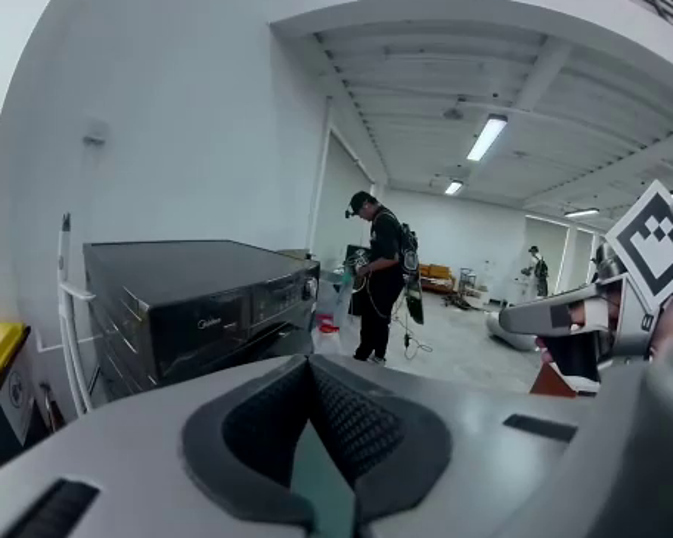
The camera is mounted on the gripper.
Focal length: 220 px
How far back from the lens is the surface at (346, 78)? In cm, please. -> Around 191.1cm.
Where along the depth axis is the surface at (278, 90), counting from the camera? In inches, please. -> Roughly 50.5in.
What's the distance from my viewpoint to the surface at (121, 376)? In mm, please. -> Maybe 353mm.
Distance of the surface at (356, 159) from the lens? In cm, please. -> Roughly 360.7cm from the viewpoint.
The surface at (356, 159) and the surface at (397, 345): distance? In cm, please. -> approx 300.8cm
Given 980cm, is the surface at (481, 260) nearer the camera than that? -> yes
